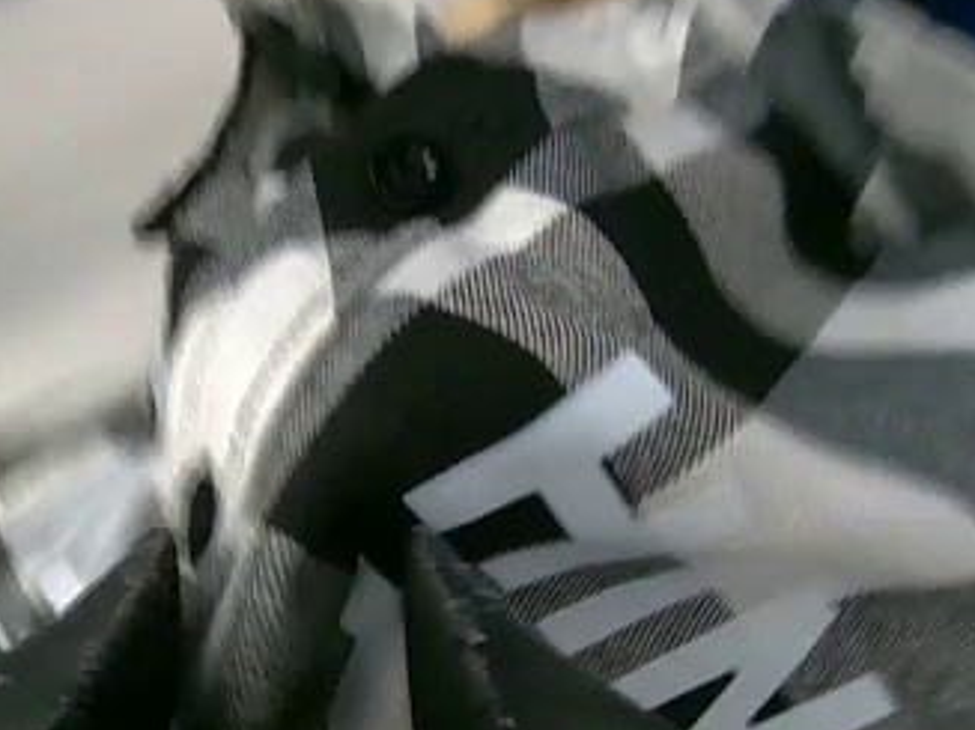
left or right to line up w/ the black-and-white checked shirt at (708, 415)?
Right.
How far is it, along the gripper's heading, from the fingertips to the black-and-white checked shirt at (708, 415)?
0.012m.
